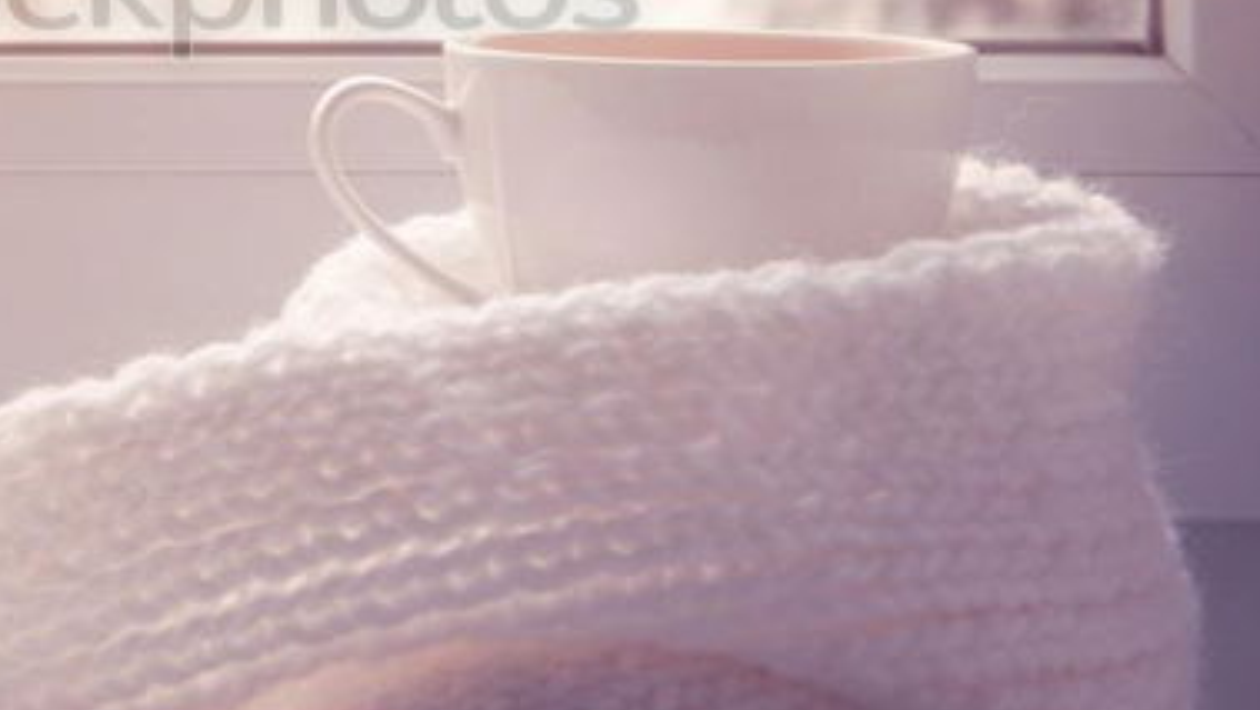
(1) the white ceramic mug further than 300 millimetres from cam
Solution: yes
(2) Distance from the mug rim @ (711, 41) to the white ceramic mug @ (675, 145)? Give it in millimetres. A rough figure will do. Write numbers in words.
Solution: fifty-seven millimetres
(3) Is the white knitted blanket more distant from the camera than 1200 millimetres?
Solution: no
(4) Range to the point at (605, 311)? Give it in millimetres. A rough figure will do. Write numbers in words.
Solution: five hundred fifty-two millimetres
(5) Depth of the mug rim from the viewer? Give it in millimetres. A rough figure will do. Write numbers in words.
Solution: six hundred twenty-seven millimetres
(6) How far is the mug handle from me, looking through this camera? Give it in millimetres. A rough figure will do. Write numbers in words.
Solution: six hundred thirty-five millimetres
(7) The point at (111, 101) — depth? Give it in millimetres. A rough figure will do. Write numbers in words.
Solution: eight hundred thirty-nine millimetres
(8) What's the distance between the white knitted blanket @ (475, 521) and the mug handle @ (348, 188)? Give it in millimetres. A rough figure will do. Write numbers in words.
Solution: one hundred five millimetres
